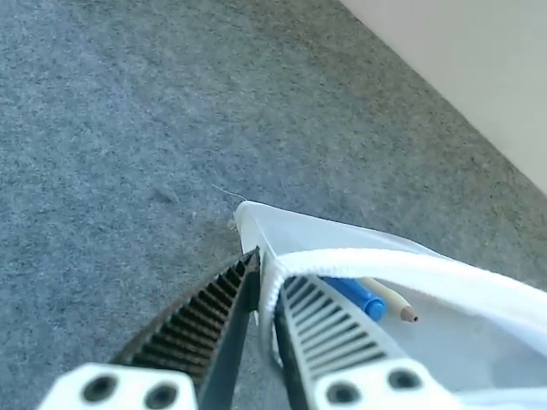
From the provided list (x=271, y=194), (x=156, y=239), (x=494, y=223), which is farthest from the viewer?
(x=494, y=223)

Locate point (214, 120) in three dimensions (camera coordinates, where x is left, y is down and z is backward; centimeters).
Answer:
(5.9, -8.1, -37.7)

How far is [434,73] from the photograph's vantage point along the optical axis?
45.3 cm

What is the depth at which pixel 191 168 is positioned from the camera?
0.342 metres

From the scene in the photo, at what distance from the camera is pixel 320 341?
0.093 meters

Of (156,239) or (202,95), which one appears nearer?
(156,239)

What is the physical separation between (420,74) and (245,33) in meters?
0.215

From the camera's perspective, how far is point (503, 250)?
1.330ft

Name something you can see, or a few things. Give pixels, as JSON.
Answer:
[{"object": "white pouch", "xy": [342, 235]}]

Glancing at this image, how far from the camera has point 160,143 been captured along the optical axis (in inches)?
13.60

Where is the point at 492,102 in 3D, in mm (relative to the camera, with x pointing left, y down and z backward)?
(-240, -110, -425)

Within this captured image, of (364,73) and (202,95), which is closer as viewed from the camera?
(202,95)

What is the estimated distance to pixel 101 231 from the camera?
0.292 m

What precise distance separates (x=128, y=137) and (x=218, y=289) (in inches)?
10.44

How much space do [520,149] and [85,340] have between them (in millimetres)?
464

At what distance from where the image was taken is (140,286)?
28.1cm

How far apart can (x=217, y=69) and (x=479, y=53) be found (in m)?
0.275

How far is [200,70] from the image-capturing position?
1.323 ft
